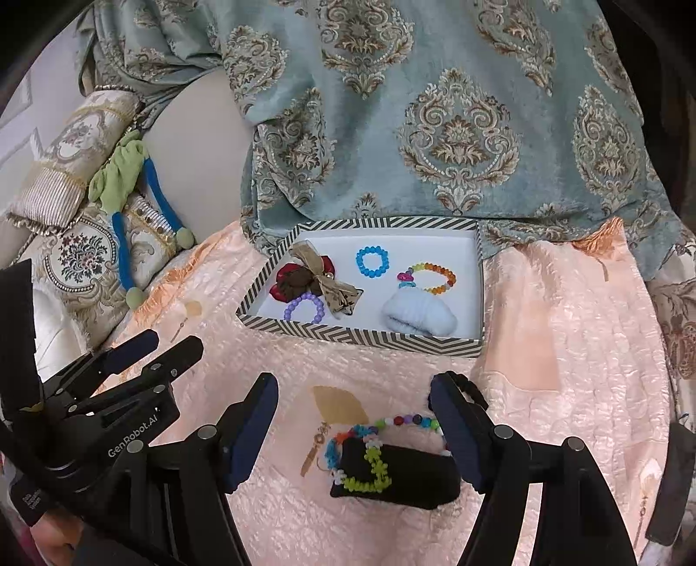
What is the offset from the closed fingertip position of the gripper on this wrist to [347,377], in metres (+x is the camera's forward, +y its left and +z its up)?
(0.163, 0.004, -0.040)

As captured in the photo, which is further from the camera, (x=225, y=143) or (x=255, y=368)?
(x=225, y=143)

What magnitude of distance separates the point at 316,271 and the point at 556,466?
0.347 m

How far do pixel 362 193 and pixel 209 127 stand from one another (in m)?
0.463

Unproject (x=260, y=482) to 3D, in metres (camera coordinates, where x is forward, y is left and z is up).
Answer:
(0.217, 0.090, -0.174)

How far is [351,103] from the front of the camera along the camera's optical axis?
36.4 centimetres

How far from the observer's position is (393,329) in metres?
0.305

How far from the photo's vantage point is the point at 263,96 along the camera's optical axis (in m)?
0.387

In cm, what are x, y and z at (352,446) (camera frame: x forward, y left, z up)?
(20.5, -0.1, -11.6)

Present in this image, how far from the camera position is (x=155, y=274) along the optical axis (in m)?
0.677

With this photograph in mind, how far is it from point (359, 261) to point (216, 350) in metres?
0.259

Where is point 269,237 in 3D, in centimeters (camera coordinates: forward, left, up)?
(52.9, 16.8, 14.9)

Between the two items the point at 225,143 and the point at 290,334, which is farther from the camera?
the point at 225,143

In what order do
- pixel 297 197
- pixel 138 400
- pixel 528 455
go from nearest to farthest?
pixel 528 455 → pixel 138 400 → pixel 297 197

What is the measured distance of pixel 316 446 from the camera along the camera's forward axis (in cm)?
23.9

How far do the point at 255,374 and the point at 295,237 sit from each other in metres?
0.274

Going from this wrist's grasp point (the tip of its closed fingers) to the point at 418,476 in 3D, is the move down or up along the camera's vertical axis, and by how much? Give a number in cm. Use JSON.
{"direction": "down", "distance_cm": 8.6}

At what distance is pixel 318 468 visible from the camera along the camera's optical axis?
0.221m

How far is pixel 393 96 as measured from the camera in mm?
355

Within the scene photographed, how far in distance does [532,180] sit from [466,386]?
13.80 inches

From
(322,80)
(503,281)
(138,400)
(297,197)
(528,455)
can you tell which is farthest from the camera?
(297,197)

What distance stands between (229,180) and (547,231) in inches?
28.18

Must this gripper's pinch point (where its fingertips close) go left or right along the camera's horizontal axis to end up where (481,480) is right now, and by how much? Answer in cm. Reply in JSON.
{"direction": "right", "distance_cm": 3.7}

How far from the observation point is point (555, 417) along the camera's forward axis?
18.8 centimetres

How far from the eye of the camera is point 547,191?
1.050 ft

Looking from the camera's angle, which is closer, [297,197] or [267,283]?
[267,283]

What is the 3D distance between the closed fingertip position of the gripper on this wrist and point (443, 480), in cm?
11.1
